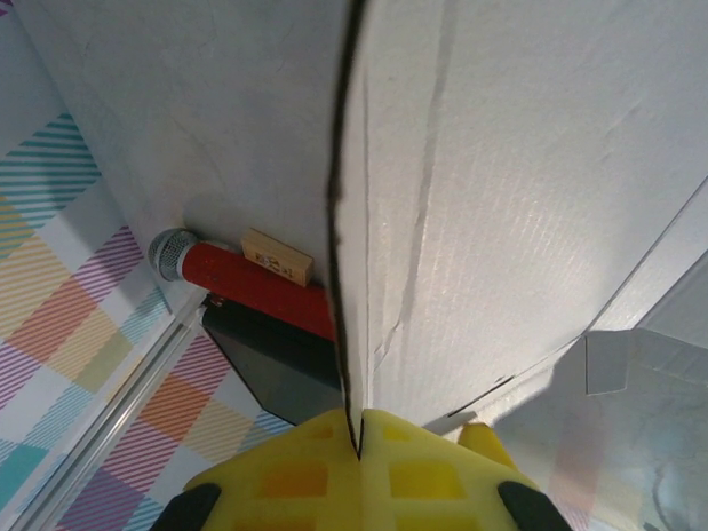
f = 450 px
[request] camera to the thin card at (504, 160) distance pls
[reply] 15.0 cm
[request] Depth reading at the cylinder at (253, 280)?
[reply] 38.7 cm
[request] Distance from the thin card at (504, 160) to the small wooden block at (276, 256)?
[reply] 24.2 cm
